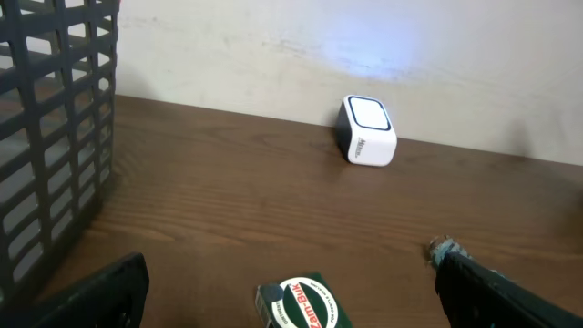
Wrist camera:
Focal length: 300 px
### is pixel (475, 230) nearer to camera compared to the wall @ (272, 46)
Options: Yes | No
Yes

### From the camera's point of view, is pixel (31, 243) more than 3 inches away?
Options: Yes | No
Yes

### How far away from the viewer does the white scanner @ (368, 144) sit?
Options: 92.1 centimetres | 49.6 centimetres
49.6 centimetres

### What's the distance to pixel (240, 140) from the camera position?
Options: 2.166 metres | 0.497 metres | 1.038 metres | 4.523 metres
0.497 metres

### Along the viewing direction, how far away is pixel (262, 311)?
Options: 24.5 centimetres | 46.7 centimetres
24.5 centimetres

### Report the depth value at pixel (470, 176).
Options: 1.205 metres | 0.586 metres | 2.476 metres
0.586 metres

